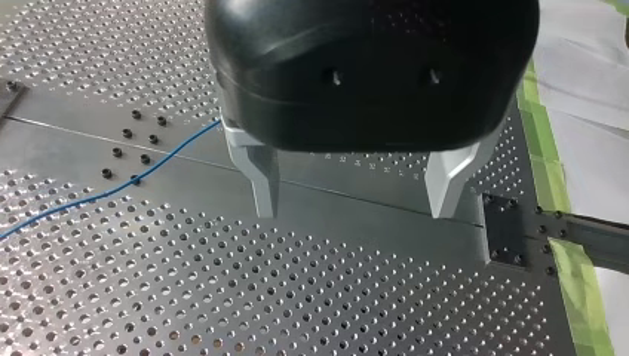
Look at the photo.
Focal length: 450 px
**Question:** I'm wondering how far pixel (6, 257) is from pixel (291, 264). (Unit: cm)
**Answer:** ~26.9 centimeters

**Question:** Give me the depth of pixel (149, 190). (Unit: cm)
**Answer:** ~49.1 centimeters

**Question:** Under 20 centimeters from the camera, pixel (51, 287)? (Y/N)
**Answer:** N

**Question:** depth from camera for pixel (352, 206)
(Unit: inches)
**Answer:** ~21.2 inches

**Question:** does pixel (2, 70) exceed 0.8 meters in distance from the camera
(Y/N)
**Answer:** N

